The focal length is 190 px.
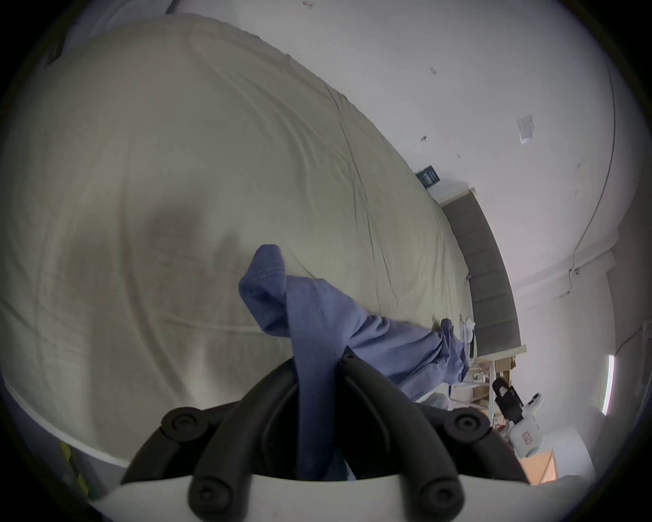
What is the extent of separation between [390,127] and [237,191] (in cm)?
107.4

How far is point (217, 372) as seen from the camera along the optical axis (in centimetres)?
13.4

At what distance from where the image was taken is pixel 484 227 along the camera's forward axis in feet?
3.52

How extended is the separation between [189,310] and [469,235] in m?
1.56

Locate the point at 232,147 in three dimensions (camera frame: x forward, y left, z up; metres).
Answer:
(0.222, 0.133, 0.163)

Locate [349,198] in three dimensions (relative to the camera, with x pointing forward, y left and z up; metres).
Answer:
(0.374, -0.048, 0.127)

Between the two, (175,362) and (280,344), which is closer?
(175,362)

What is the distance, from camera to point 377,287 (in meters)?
0.33

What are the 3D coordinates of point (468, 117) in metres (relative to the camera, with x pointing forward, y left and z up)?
(0.721, -0.846, 0.857)

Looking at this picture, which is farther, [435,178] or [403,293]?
[435,178]

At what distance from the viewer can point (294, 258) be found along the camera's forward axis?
23.4 cm

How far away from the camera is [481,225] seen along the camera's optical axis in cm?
109.8

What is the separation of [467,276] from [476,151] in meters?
0.86

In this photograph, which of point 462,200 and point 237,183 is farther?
point 462,200

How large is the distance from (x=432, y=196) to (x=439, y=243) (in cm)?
71.0

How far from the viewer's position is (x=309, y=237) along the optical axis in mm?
263

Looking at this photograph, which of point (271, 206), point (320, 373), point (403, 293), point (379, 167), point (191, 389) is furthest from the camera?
point (379, 167)

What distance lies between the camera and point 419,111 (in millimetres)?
775

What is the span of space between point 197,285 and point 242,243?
67mm

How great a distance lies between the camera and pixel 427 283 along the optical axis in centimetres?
51.3

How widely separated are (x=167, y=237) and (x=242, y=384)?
0.504ft

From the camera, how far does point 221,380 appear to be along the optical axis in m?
0.13

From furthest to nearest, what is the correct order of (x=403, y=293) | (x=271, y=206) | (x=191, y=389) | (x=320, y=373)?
1. (x=403, y=293)
2. (x=271, y=206)
3. (x=191, y=389)
4. (x=320, y=373)
